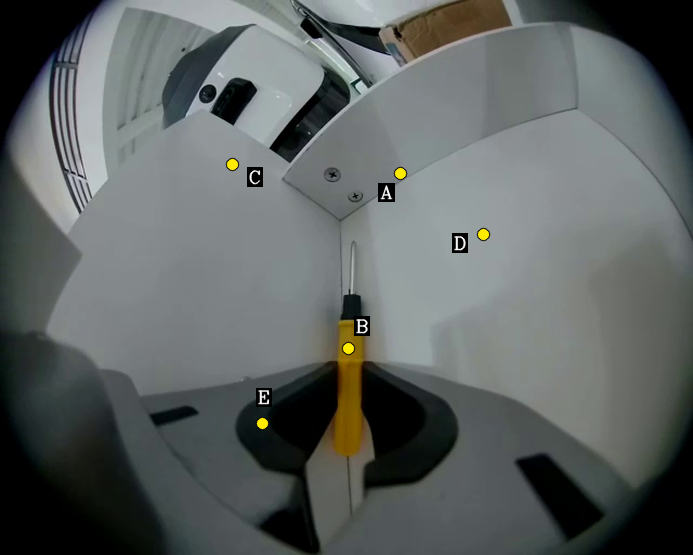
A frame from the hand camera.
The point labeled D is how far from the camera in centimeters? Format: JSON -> {"value_cm": 8.3}
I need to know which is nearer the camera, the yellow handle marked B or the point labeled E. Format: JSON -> {"value": "point labeled E"}
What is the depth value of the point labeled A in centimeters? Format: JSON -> {"value_cm": 13.3}
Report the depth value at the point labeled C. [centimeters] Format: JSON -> {"value_cm": 10.1}
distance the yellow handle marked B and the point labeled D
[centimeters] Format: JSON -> {"value_cm": 11.8}
